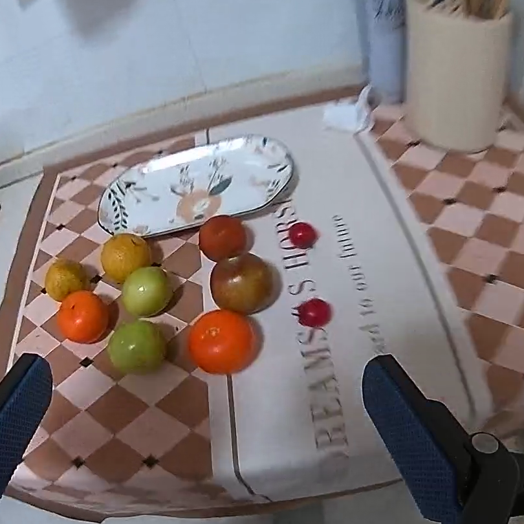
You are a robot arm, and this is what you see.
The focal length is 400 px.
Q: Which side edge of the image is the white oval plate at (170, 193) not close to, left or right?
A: Right.
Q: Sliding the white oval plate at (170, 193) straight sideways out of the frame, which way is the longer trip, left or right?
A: Right.
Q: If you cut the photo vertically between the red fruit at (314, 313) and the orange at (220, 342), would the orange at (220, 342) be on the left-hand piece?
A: Yes.
